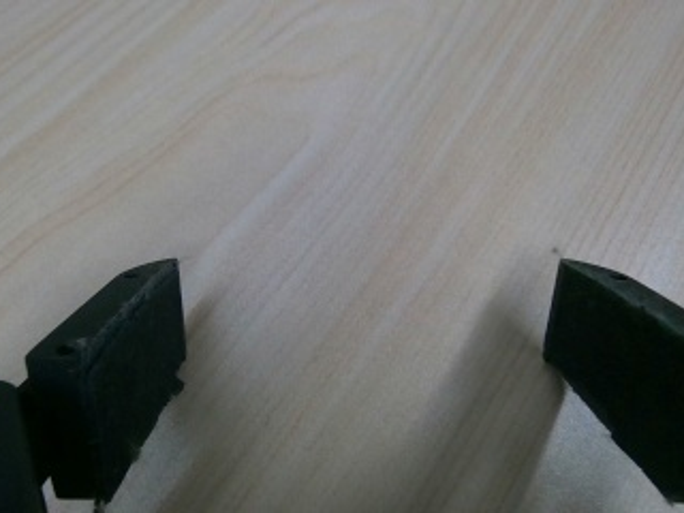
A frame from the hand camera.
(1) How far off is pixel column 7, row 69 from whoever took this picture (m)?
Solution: 0.130 m
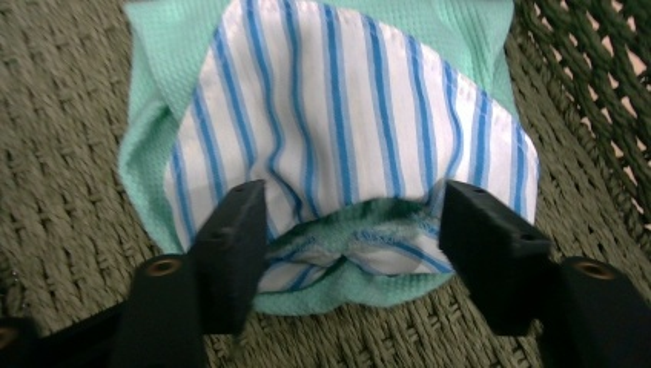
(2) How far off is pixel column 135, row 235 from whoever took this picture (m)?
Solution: 0.139 m
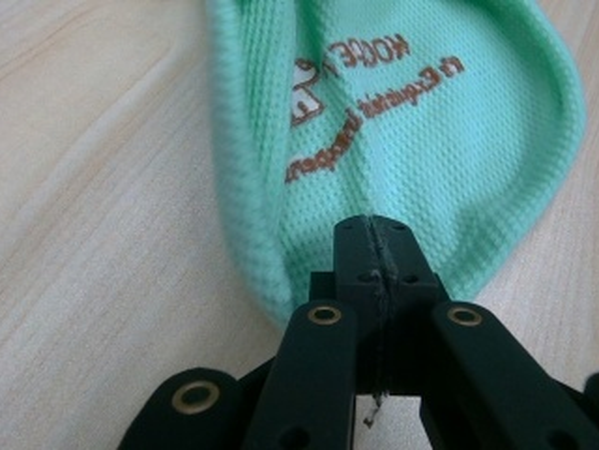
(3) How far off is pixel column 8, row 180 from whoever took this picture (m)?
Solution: 0.112 m
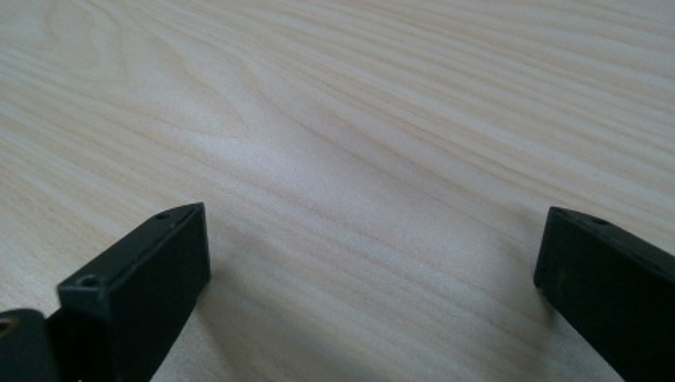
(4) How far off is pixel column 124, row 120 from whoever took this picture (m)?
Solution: 0.122 m
